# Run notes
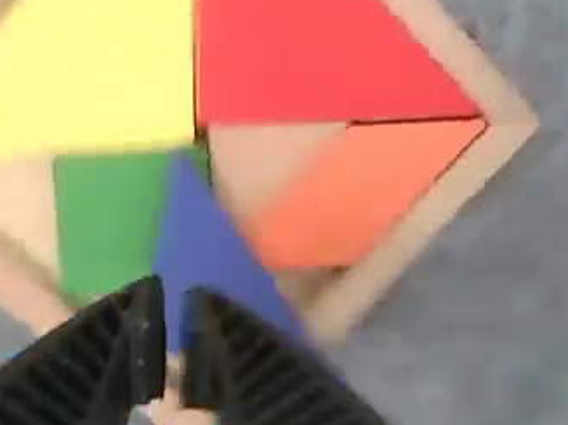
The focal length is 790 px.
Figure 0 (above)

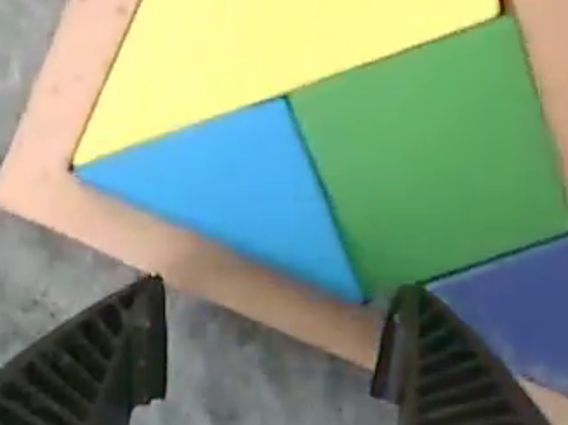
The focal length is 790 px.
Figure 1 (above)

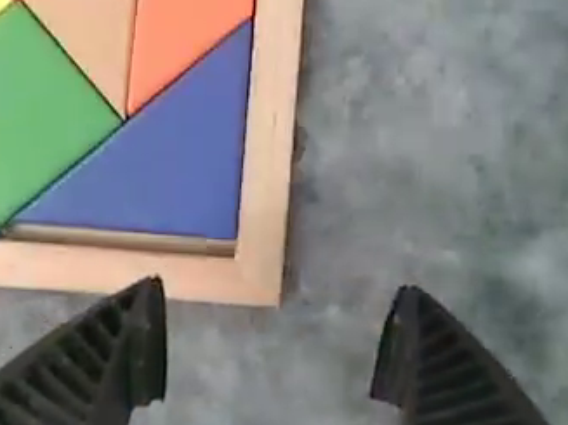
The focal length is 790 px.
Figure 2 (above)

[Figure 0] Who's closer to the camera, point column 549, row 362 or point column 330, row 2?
Point column 330, row 2.

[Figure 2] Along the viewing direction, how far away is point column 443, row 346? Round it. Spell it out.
Eleven centimetres.

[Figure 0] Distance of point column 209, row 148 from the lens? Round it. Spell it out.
Eighteen centimetres.

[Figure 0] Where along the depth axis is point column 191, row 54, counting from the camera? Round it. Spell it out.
Eighteen centimetres.

